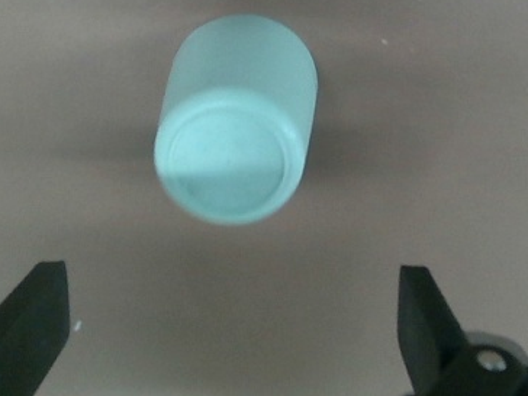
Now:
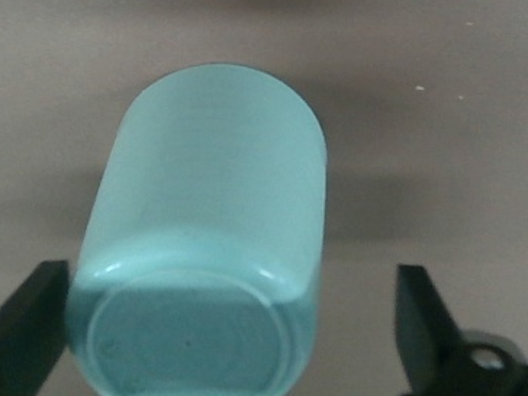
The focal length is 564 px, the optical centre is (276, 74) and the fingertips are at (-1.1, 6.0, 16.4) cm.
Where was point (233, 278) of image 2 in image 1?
[258, 118]
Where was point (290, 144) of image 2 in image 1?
[294, 63]
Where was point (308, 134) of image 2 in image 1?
[306, 62]
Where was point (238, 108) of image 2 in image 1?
[261, 33]
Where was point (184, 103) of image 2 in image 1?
[224, 30]
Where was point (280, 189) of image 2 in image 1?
[287, 84]
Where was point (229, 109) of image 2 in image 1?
[255, 37]
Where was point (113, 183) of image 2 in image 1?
[178, 75]
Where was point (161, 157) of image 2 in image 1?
[210, 59]
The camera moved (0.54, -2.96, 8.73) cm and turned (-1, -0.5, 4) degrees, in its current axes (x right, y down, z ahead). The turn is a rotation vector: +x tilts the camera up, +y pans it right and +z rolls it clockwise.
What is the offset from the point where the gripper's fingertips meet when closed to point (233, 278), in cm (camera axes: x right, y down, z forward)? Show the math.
In image 1: (258, 118)
Lens distortion: small
Corrected for the turn = (258, 118) rotated by (1, 0.5, -4) degrees = (266, 109)
Parallax in y = 109 - 278 = -169 px
Pixels from centre = 109 - 74 = 35 px
Depth = (focal length * move down - pixels from centre * move ahead) / parallax = (564 * (-2.96) - 35 * 8.73) / (-169) = (-1669.44 - 305.55) / (-169) = -1974.99 / (-169) = 11.7 cm
Right of the camera = (x - centre x) * depth / focal length = (233 - 276) * 11.7 / 564 = -0.9 cm
Down from the camera = (y - centre y) * depth / focal length = (278 - 74) * 11.7 / 564 = 4.2 cm
From the fingertips = (right, down, depth) - fingertips = (-0.9, 4.2, 11.7) - (-1.1, 6.0, 16.4) = (0.2, -1.8, -4.7) cm
Is that point where the fingertips would close? no
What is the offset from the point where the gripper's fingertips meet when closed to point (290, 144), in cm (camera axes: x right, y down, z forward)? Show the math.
In image 1: (294, 63)
Lens distortion: small
Corrected for the turn = (294, 63) rotated by (1, 0.5, -4) degrees = (298, 52)
Parallax in y = 52 - 144 = -92 px
Pixels from centre = 52 - 74 = -22 px
Depth = (focal length * move down - pixels from centre * move ahead) / parallax = (564 * (-2.96) - (-22) * 8.73) / (-92) = (-1669.44 - (-192.06)) / (-92) = -1477.38 / (-92) = 16.1 cm
Right of the camera = (x - centre x) * depth / focal length = (290 - 276) * 16.1 / 564 = 0.4 cm
Down from the camera = (y - centre y) * depth / focal length = (144 - 74) * 16.1 / 564 = 2.0 cm
From the fingertips = (right, down, depth) - fingertips = (0.4, 2.0, 16.1) - (-1.1, 6.0, 16.4) = (1.5, -4.0, -0.3) cm
Is that point where the fingertips would close? no
